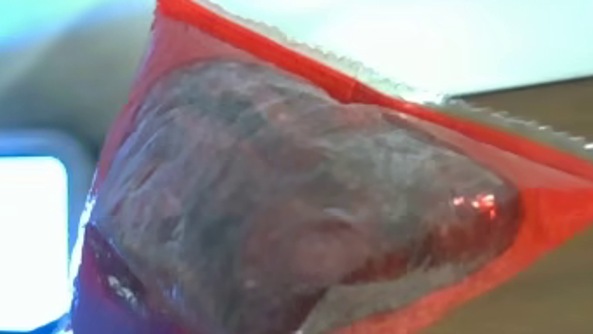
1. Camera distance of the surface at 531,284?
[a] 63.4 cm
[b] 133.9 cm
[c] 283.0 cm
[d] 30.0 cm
d
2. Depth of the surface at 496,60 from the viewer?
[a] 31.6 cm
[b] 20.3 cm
a
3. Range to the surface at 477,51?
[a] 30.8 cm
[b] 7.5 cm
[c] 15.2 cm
a
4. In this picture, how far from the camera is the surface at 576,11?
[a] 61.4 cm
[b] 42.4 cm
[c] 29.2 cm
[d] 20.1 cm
c
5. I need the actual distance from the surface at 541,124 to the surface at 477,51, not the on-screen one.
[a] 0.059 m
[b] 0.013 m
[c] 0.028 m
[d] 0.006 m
a
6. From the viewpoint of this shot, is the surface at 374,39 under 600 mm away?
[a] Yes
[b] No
a
